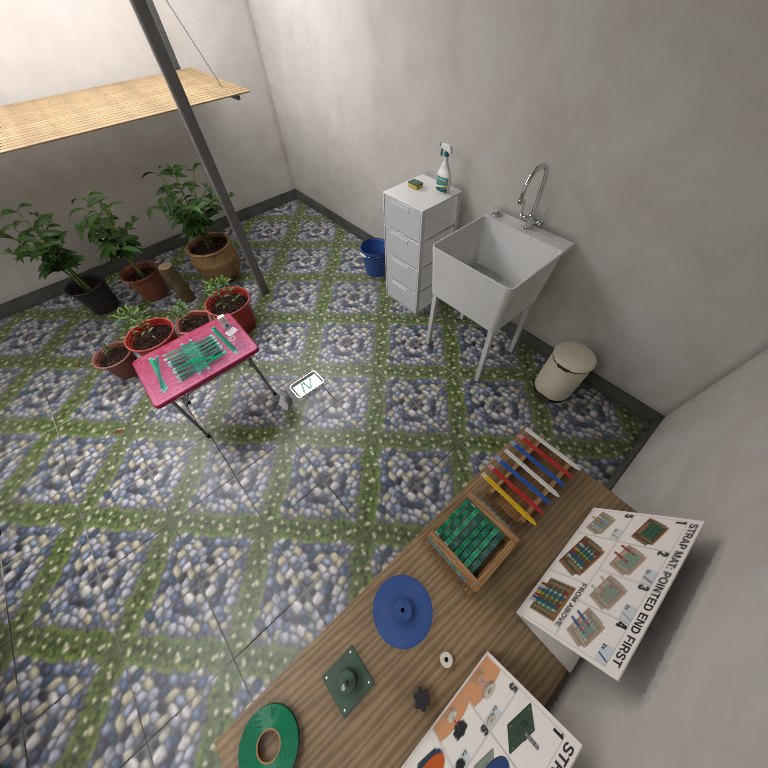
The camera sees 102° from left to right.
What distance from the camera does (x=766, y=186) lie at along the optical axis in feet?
3.764

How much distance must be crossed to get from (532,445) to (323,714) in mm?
959

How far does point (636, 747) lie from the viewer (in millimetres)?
518

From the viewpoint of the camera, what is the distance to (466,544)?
2.988 ft

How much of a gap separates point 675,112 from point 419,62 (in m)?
1.428

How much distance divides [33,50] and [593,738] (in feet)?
14.543

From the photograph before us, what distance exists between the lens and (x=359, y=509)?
1.792 metres

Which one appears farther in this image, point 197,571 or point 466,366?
point 466,366

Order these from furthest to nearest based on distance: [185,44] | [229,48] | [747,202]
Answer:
1. [229,48]
2. [185,44]
3. [747,202]

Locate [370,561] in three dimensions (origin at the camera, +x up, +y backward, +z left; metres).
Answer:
(-0.948, -1.641, 0.072)

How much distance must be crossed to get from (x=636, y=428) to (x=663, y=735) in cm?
195.6

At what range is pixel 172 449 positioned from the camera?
205.1 centimetres

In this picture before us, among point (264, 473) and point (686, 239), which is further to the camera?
point (264, 473)

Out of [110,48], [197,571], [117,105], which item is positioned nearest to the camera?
[197,571]

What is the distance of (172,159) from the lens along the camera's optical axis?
2.965m

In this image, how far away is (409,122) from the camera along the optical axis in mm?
2133

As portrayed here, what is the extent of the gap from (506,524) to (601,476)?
1258mm

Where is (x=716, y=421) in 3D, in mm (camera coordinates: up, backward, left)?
(-152, -1247, -1349)

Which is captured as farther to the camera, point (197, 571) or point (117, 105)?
point (117, 105)

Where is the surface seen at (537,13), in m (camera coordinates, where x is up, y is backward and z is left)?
(1.629, -1.351, -0.675)

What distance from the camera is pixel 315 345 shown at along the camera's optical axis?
2530mm

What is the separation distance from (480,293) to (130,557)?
7.945ft

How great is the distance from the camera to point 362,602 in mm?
887
